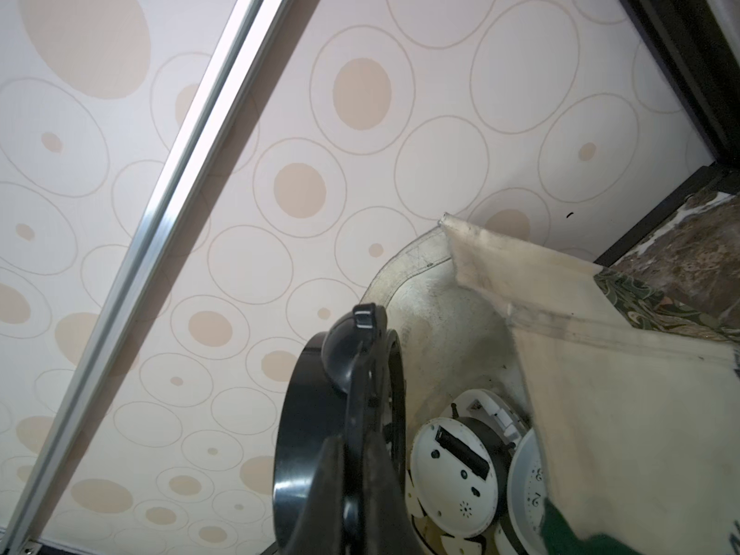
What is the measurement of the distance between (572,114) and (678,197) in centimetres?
15.5

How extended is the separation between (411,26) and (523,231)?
24.0 centimetres

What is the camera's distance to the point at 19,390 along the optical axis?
16.95 inches

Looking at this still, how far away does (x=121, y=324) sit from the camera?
0.358 m

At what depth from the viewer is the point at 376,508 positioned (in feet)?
0.216

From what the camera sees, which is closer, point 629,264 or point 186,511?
point 629,264

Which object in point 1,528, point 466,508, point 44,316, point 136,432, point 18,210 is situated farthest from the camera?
point 1,528

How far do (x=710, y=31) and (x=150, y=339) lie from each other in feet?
2.190

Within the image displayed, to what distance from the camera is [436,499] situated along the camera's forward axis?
0.948 ft

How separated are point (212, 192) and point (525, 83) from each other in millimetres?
341

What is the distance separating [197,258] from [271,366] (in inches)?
7.18

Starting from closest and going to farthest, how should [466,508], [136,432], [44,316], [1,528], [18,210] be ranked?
[466,508] < [18,210] < [44,316] < [136,432] < [1,528]

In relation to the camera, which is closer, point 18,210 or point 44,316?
point 18,210

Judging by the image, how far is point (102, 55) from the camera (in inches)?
10.72

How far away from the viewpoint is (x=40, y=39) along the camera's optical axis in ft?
0.863

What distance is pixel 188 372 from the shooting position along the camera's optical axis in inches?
17.63

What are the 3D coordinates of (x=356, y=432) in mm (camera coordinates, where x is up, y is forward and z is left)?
(-41, 87, 4)

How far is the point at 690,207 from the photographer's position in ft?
1.075

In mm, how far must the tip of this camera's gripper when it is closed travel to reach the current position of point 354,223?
294

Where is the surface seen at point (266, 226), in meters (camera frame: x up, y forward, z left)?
(0.056, 0.359, 0.122)

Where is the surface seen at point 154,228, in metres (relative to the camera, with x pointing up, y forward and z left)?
(0.048, 0.314, 0.227)

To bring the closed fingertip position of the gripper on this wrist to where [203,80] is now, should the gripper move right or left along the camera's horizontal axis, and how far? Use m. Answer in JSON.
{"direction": "left", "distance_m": 0.142}

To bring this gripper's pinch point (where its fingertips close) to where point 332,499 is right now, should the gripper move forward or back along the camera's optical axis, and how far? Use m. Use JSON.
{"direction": "back", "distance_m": 0.027}

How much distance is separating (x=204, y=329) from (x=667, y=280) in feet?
1.728

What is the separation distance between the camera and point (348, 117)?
0.315m

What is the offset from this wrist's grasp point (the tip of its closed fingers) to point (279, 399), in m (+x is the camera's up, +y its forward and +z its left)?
(-0.131, 0.392, 0.140)

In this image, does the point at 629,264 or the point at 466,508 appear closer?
the point at 466,508
